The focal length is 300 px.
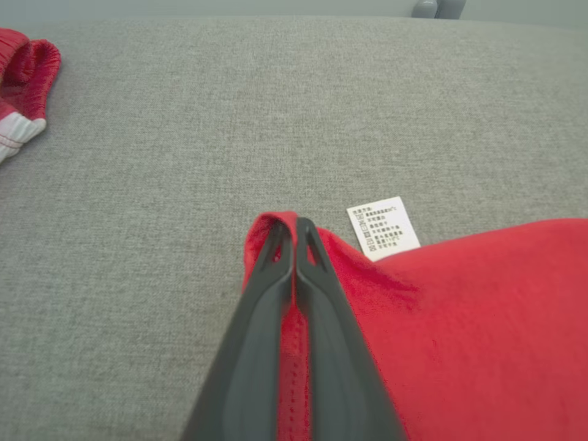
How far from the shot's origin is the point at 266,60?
0.611 feet

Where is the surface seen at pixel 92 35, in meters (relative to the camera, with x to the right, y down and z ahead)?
(-0.147, -0.135, 0.202)

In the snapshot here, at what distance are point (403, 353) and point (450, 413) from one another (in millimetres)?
23

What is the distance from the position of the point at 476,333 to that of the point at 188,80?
0.640 ft

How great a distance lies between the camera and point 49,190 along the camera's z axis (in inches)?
5.42

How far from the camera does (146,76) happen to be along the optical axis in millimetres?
178

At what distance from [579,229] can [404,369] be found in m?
0.102

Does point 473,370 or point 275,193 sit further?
point 275,193

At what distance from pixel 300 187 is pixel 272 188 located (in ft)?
0.042

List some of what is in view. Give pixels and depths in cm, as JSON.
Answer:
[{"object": "white care label", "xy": [383, 228], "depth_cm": 13.0}]

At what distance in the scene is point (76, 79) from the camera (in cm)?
17.7

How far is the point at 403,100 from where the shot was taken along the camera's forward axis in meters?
0.169

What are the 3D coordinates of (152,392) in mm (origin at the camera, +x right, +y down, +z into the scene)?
(-49, 60, 102)

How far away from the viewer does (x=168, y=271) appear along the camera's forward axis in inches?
4.75

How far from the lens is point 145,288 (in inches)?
4.63

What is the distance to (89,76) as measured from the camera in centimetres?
17.8

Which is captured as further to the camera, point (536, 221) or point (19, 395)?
point (536, 221)

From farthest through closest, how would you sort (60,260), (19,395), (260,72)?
(260,72) > (60,260) > (19,395)
